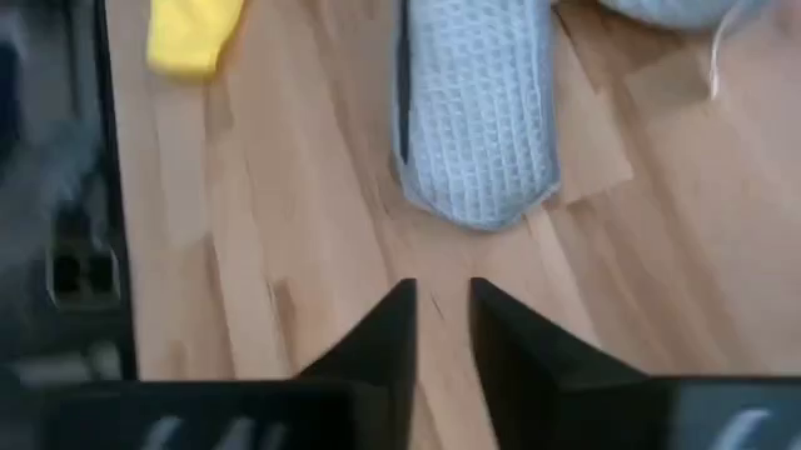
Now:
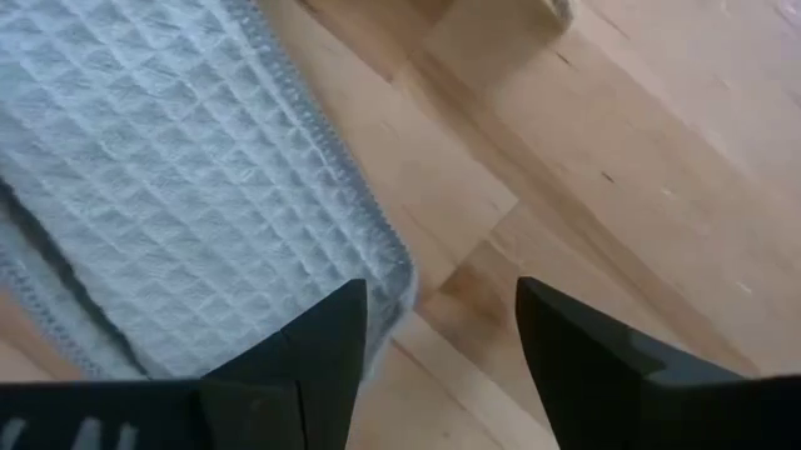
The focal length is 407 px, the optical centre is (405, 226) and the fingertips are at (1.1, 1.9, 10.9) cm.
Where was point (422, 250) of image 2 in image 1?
[567, 181]
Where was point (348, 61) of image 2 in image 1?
[577, 71]
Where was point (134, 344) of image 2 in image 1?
[411, 153]
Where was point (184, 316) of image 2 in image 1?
[439, 155]
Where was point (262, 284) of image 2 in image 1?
[478, 158]
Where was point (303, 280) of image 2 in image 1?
[497, 167]
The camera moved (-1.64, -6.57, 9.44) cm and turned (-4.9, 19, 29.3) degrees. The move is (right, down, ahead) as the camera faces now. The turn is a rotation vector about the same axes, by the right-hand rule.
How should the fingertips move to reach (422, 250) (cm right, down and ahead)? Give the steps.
Same point in image 1: (567, 181)
Lens distortion: small
With the camera's turn undone = (567, 181) rotated by (4.9, -19, -29.3) degrees = (383, 112)
Disparity in y = 112 - 250 = -138 px
Pixels from centre = 112 - 226 = -114 px
Depth = (focal length * move down - pixels from centre * move ahead) / disparity = (407 * (-6.57) - (-114) * 9.44) / (-138) = (-2673.99 - (-1076.16)) / (-138) = -1597.83 / (-138) = 11.6 cm
Right of the camera = (x - centre x) * depth / focal length = (422 - 405) * 11.6 / 407 = 0.5 cm
Down from the camera = (y - centre y) * depth / focal length = (250 - 226) * 11.6 / 407 = 0.7 cm
From the fingertips = (right, down, depth) - fingertips = (0.5, 0.7, 11.6) - (1.1, 1.9, 10.9) = (-0.6, -1.2, 0.7) cm
Is that point where the fingertips would close? maybe
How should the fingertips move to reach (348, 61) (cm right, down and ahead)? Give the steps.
Same point in image 1: (577, 71)
Lens distortion: small
With the camera's turn undone = (577, 71) rotated by (4.9, -19, -29.3) degrees = (339, 8)
Disparity in y = 8 - 61 = -53 px
Pixels from centre = 8 - 226 = -218 px
Depth = (focal length * move down - pixels from centre * move ahead) / disparity = (407 * (-6.57) - (-218) * 9.44) / (-53) = (-2673.99 - (-2057.92)) / (-53) = -616.07 / (-53) = 11.6 cm
Right of the camera = (x - centre x) * depth / focal length = (348 - 405) * 11.6 / 407 = -1.6 cm
Down from the camera = (y - centre y) * depth / focal length = (61 - 226) * 11.6 / 407 = -4.7 cm
From the fingertips = (right, down, depth) - fingertips = (-1.6, -4.7, 11.6) - (1.1, 1.9, 10.9) = (-2.7, -6.6, 0.7) cm
Is that point where the fingertips would close? no
